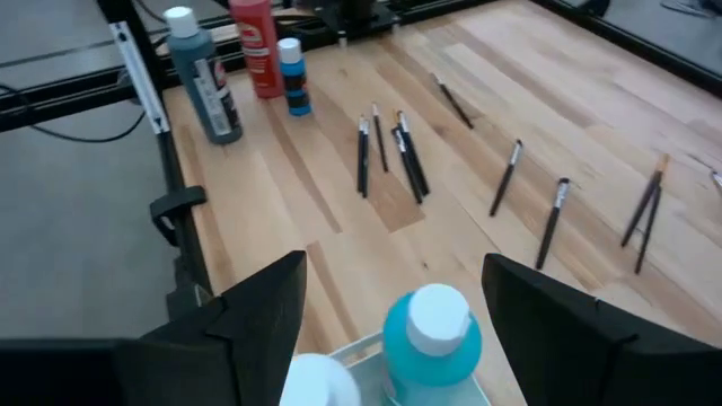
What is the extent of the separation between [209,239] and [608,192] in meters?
0.45

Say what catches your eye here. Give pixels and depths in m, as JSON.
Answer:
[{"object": "white cap", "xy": [432, 336], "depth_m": 0.155}]

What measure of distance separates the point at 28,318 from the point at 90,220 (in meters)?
0.41

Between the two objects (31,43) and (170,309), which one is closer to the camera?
(170,309)

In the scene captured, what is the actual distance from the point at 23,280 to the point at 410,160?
155.9cm

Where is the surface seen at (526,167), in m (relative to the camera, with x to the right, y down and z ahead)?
(0.201, -0.046, 0.447)

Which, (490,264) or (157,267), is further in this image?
(157,267)

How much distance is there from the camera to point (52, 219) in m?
1.47

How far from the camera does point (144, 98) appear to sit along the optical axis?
0.50m

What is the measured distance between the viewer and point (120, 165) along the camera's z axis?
1.67 m

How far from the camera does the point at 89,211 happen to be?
59.10 inches

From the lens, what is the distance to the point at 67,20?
2.60m

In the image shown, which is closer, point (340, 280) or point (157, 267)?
point (340, 280)

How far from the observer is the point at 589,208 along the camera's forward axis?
0.41 metres

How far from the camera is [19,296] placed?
1261 mm

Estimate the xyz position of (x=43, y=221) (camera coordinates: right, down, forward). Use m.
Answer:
(-1.288, 0.067, 1.471)

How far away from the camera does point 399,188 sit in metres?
0.43

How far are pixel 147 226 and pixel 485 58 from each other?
1390 millimetres
